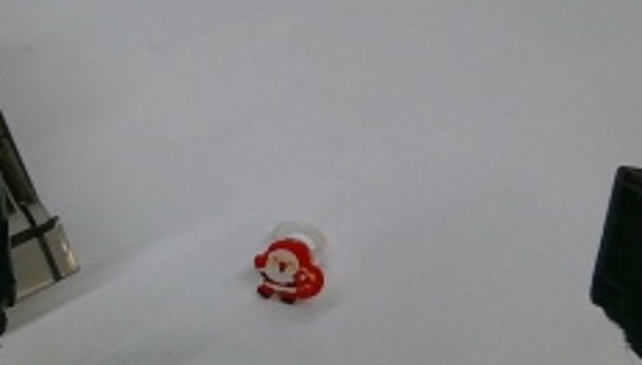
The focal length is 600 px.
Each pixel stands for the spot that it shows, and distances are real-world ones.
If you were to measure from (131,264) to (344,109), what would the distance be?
122 mm

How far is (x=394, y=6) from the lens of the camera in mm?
338

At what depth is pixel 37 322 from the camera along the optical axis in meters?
0.198

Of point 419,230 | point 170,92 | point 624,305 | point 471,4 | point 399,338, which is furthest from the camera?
point 471,4

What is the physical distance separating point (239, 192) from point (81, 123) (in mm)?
81

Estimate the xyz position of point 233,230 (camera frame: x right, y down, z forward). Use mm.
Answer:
(-34, 19, 231)

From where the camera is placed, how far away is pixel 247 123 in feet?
0.884

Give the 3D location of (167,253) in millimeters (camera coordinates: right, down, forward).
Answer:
(-58, 26, 221)

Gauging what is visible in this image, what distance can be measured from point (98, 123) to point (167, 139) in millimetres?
33

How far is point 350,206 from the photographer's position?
245mm

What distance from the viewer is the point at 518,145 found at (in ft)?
0.910

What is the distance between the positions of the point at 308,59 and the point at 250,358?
15.9 cm

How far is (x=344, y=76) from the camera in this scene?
0.972 feet

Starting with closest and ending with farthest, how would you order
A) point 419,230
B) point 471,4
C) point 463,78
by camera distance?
1. point 419,230
2. point 463,78
3. point 471,4

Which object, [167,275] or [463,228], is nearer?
[167,275]

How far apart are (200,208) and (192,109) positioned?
0.058 m

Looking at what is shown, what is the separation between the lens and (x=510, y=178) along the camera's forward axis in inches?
10.37

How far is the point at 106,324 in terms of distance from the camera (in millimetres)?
200

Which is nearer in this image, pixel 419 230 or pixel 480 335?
pixel 480 335

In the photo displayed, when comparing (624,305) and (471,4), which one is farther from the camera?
(471,4)

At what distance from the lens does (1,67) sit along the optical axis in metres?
0.278

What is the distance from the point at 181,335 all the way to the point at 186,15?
18.5 centimetres

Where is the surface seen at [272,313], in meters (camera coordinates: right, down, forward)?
(-0.017, 0.046, 0.210)
